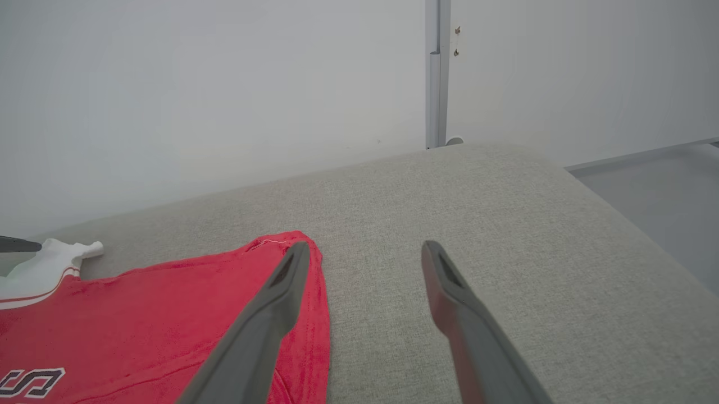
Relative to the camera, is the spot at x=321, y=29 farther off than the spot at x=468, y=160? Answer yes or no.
Yes.
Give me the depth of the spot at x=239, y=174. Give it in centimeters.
59.3
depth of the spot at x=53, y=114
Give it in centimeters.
45.8
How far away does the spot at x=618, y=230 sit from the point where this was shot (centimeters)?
25.5
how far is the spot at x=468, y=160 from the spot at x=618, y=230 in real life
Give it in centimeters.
18.0
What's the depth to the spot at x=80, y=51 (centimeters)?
41.1
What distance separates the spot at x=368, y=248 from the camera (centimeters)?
27.9
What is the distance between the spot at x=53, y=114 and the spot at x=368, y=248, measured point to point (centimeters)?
60.4
